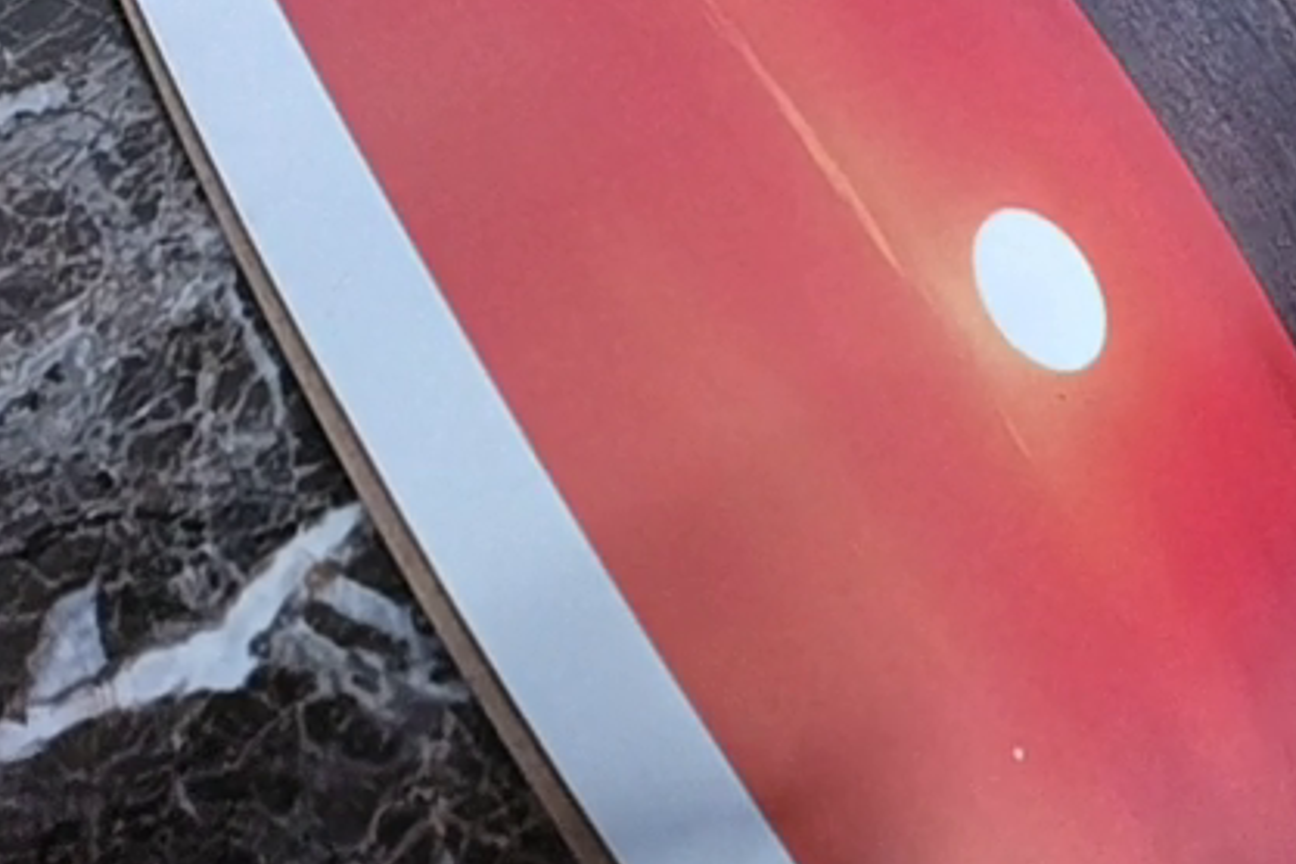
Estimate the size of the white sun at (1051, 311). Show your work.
Actual size ≈ 2.7 cm
Endpoints: (1001, 213), (1081, 371)
Size in pixels = √((1081 - 1001)² + (371 - 213)²) = 177 px
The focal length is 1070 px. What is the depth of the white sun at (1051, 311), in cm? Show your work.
Depth = focal length · actual size / size in pixels = 1070 · 2.7 / 177 = 16.3 cm
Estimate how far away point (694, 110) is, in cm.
14.0
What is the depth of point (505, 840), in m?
0.112
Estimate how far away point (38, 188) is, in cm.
11.3
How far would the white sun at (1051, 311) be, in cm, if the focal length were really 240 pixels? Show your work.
Depth = focal length · actual size / size in pixels = 240 · 2.7 / 177 = 3.7 cm
